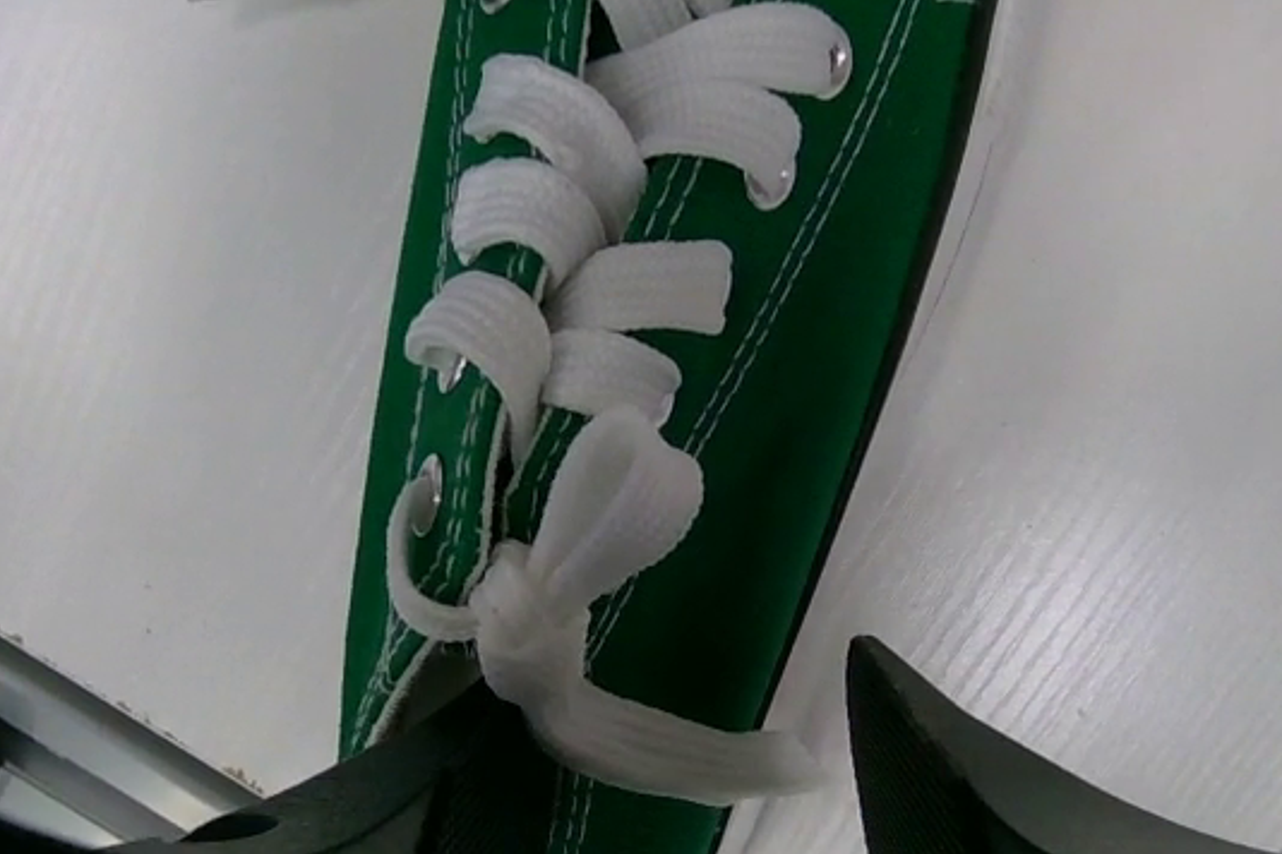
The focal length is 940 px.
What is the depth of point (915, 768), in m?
0.095
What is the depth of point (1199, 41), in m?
0.161
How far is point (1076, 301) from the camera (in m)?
0.170
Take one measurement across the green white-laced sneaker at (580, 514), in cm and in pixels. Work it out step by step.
Actual size ≈ 6.8 cm
Opposite edges: (368, 478), (822, 555)
Size in pixels = sqrt((822 - 368)^2 + (555 - 478)^2) = 460 px
